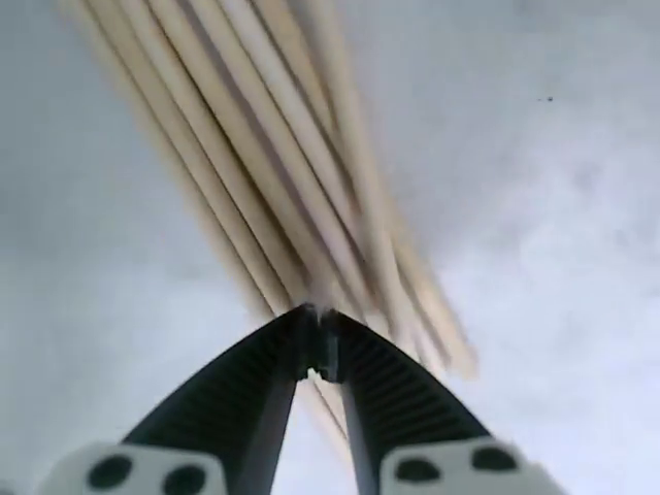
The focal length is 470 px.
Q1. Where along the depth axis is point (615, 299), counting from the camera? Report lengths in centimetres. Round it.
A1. 14cm

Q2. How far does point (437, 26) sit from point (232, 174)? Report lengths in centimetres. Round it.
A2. 6cm

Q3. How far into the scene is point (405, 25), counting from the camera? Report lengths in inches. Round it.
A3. 4in

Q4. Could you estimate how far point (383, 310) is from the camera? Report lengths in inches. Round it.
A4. 6in

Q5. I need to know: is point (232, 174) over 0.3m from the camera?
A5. no

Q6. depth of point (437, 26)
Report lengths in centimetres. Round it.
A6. 11cm

